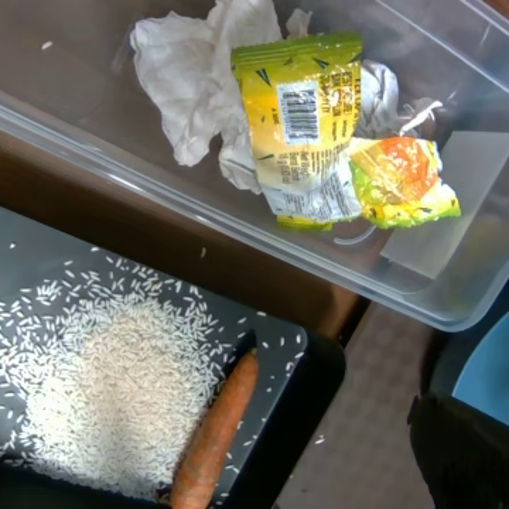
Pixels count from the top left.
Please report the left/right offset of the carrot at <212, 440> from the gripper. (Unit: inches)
right 0.5
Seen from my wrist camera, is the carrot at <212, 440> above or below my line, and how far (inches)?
down 7.0
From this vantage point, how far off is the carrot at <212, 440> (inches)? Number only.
12.2
